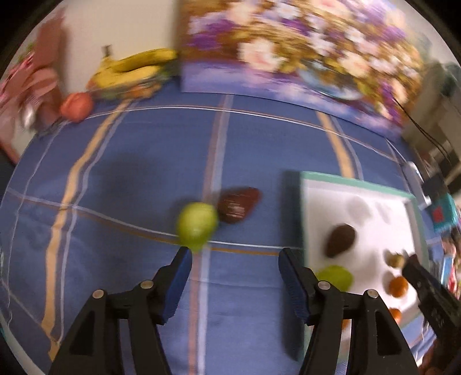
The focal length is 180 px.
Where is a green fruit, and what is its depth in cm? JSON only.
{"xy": [197, 220], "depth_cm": 15.9}
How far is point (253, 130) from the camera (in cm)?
26.3
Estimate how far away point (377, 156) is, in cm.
28.5
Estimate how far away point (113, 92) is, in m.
0.272
